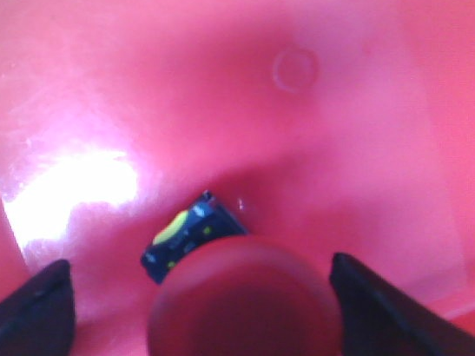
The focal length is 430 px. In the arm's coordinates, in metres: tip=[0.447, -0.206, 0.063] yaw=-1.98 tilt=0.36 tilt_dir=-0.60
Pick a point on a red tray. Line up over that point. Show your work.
Red tray: at (185, 88)
Going straight down, the gripper lands at: (210, 290)
Gap right in the image: about -0.005 m
Gap up in the image: about 0.063 m
Image right, in the arm's axes = (cos(yaw), sin(yaw)) = (cos(-1.98), sin(-1.98)) = (-0.398, -0.917)
Image up, in the arm's axes = (-sin(yaw), cos(yaw)) = (0.917, -0.398)
Move = gap right * image right + gap up * image up = -0.005 * (-0.398, -0.917) + 0.063 * (0.917, -0.398) = (0.060, -0.020) m
Goal = tip + move = (0.447, -0.206) + (0.060, -0.020) = (0.507, -0.226) m
Length of the move = sqrt(0.060^2 + (-0.020)^2) = 0.063 m
Already lined up (within 0.02 m)? 0.063 >= 0.02, so no
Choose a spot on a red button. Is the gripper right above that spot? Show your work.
Red button: at (240, 318)
Going straight down, the gripper lands at: (210, 290)
Gap right in the image: about 0.002 m
Gap up in the image: about 0.004 m
Image right, in the arm's axes = (cos(yaw), sin(yaw)) = (cos(-1.98), sin(-1.98)) = (-0.398, -0.917)
Image up, in the arm's axes = (-sin(yaw), cos(yaw)) = (0.917, -0.398)
Move = gap right * image right + gap up * image up = 0.002 * (-0.398, -0.917) + 0.004 * (0.917, -0.398) = (0.003, -0.003) m
Goal = tip + move = (0.447, -0.206) + (0.003, -0.003) = (0.450, -0.209) m
Length of the move = sqrt(0.003^2 + (-0.003)^2) = 0.004 m
Lined up (within 0.02 m)? 0.004 < 0.02, so yes
